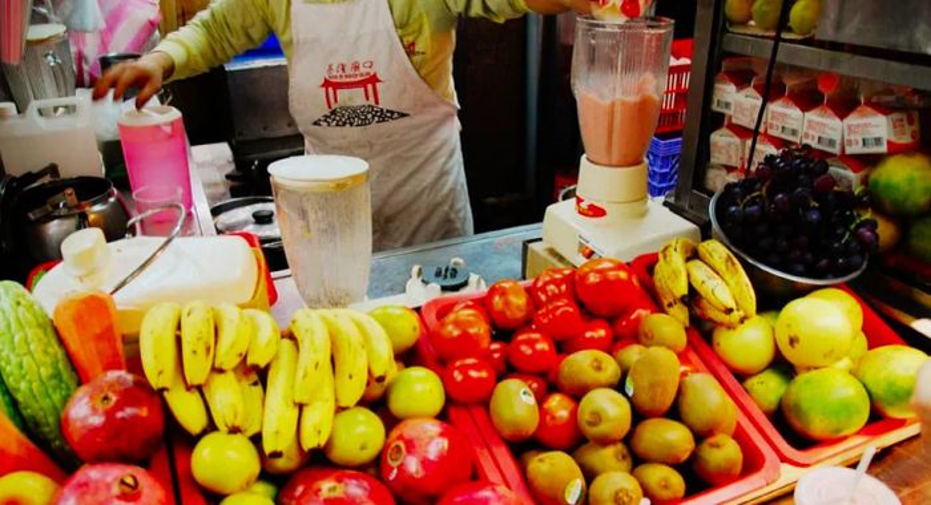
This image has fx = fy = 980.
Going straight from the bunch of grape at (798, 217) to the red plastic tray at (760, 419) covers 0.31 metres.
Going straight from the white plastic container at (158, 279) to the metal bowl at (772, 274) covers 0.84 metres.
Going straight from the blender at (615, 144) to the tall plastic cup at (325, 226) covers 0.51 metres.
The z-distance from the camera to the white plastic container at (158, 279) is 1.25 metres.
